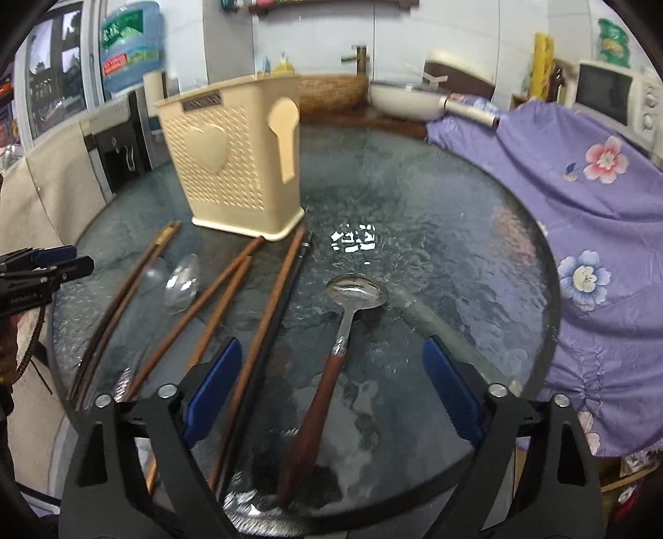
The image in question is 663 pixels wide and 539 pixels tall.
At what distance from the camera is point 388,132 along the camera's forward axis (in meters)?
0.592

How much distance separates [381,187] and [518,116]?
858 mm

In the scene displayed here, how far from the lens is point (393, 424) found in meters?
0.128

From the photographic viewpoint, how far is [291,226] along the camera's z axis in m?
0.262

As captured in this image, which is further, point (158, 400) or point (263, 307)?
point (263, 307)

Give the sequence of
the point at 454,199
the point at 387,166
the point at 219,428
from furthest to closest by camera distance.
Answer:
the point at 387,166, the point at 454,199, the point at 219,428

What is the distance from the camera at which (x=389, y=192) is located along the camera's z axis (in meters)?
0.328

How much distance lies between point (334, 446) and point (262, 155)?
0.213 meters

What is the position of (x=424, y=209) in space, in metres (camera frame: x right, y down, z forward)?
(0.116, -0.073, 0.298)

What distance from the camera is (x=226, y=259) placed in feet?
0.771

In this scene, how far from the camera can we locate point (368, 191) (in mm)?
329

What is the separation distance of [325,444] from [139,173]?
107.1cm

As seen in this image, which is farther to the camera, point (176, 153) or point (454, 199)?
point (454, 199)

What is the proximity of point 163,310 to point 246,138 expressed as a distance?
0.534 ft

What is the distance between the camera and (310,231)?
25.4 centimetres

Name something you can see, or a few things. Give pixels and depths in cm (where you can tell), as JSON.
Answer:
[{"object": "pan", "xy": [410, 102], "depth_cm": 63.5}, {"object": "purple flowered cloth", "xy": [580, 187]}, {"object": "wooden-handled spoon", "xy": [329, 380], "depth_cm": 13.4}]

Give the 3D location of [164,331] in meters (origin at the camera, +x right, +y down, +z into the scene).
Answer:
(-0.136, 0.052, 0.173)

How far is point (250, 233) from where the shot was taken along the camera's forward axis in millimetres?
255
